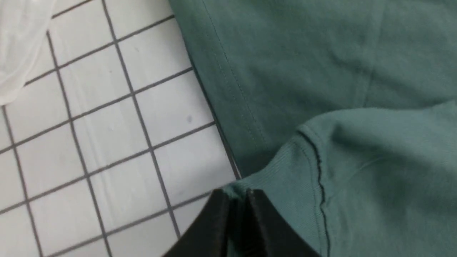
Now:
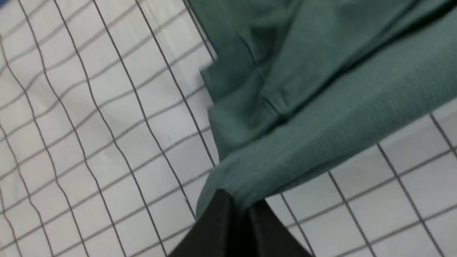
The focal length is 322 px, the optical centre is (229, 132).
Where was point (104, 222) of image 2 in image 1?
out of view
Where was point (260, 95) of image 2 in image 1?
out of view
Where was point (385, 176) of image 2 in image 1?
out of view
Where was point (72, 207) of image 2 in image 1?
out of view
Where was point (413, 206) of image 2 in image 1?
out of view
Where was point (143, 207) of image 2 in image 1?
out of view
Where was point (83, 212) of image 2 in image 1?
out of view
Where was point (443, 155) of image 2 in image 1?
out of view
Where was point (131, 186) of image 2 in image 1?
out of view
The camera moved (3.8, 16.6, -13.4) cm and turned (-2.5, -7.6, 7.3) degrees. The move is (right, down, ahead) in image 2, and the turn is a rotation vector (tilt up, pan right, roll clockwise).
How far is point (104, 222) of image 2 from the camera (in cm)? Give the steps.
Same point in image 1: out of view, so can't triangulate
Estimated depth ≈ 36.5 cm
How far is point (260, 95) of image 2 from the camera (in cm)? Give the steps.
Same point in image 1: out of view, so can't triangulate
Estimated depth ≈ 29.8 cm
